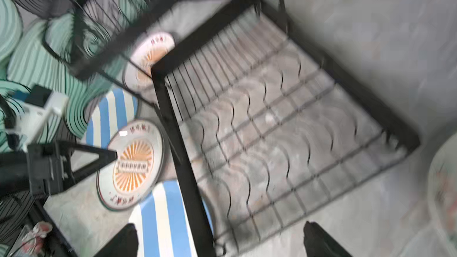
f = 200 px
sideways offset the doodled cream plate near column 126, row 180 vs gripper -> The arm's lateral step to align the jaws with the doodled cream plate near column 126, row 180 is 209 mm left.
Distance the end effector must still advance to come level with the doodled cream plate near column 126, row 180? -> The gripper's remaining advance to be level with the doodled cream plate near column 126, row 180 is 289 mm.
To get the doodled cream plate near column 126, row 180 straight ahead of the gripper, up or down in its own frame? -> In the tool frame, pointing straight at the doodled cream plate near column 126, row 180 requires the gripper to move down.
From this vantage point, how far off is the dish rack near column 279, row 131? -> The camera sees the dish rack at a depth of 337 mm.
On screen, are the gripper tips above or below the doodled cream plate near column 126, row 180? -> In the image, the gripper tips are below the doodled cream plate near column 126, row 180.
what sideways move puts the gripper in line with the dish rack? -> The lateral move that lines the hand up with the dish rack is 105 mm right.
